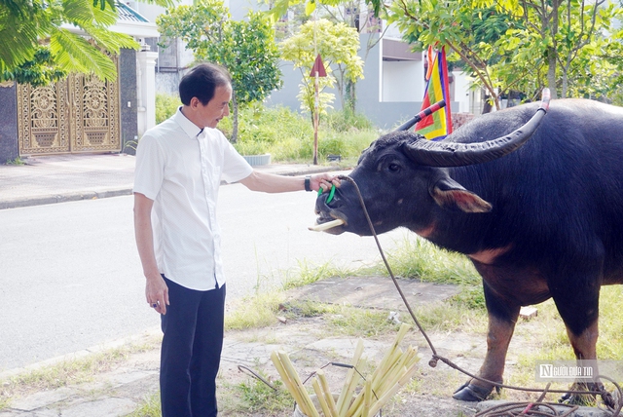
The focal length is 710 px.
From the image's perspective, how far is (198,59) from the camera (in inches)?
656

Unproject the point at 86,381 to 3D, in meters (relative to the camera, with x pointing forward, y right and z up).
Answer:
(3.89, -1.24, -0.95)

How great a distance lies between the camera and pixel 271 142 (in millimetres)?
18672

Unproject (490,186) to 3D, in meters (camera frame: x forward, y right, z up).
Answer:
(3.46, 0.88, 0.11)

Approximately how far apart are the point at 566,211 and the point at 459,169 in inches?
21.5

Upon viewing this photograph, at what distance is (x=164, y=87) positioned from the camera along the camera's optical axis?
24484 millimetres

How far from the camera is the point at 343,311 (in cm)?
507

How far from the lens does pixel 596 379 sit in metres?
3.48

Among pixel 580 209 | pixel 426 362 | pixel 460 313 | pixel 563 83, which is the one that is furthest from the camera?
pixel 563 83

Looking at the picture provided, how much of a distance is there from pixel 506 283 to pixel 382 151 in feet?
3.14

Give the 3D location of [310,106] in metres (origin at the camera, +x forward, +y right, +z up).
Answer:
(17.80, -0.04, 2.56)

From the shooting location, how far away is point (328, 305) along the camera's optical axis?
5285 millimetres

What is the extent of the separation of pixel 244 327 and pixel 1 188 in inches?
336

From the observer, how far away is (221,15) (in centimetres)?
1639

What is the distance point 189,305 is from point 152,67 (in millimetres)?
15868

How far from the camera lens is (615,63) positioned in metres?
6.37

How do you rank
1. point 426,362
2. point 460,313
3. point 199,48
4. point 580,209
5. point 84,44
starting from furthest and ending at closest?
point 199,48 → point 460,313 → point 426,362 → point 580,209 → point 84,44

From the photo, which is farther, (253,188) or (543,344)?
(543,344)

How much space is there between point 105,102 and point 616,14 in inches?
552

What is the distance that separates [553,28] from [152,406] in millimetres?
4453

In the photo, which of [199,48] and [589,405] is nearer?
[589,405]

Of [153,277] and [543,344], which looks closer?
[153,277]

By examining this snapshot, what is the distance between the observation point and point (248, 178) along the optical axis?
11.8 feet
